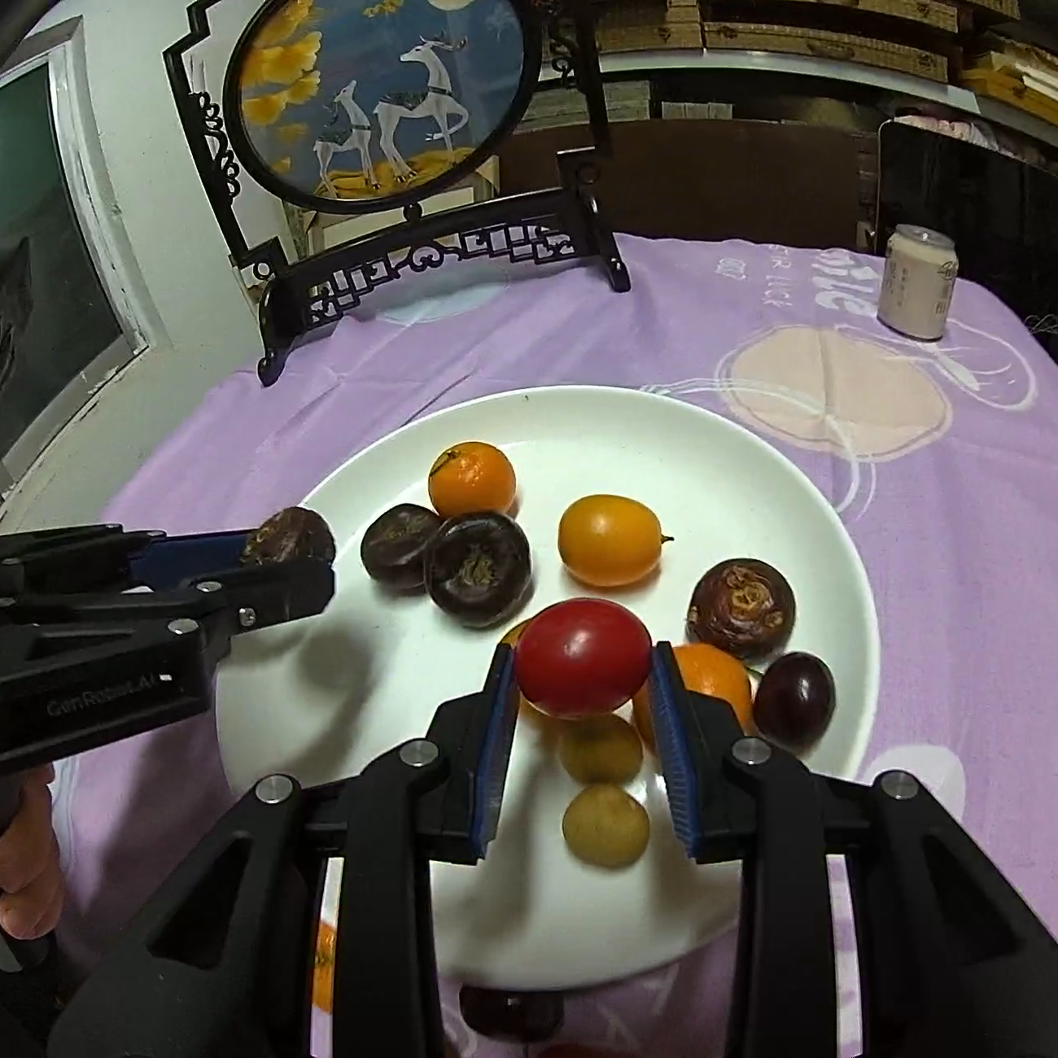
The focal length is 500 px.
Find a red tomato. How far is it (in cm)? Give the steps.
Location: (587, 652)
Opposite edges: (516, 658), (650, 658)
Size in the image = 650 − 516 = 134 px
Physical size ≈ 3.2 cm
Depth = focal length × physical size / size in the image = 500 × 3.2 / 134 = 11.9 cm
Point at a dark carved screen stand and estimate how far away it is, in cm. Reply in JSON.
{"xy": [560, 222], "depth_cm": 44.2}
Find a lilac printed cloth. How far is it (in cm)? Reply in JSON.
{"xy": [976, 420], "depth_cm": 24.8}
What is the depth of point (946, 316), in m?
0.31
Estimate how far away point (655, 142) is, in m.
0.84
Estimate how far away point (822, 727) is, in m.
0.13
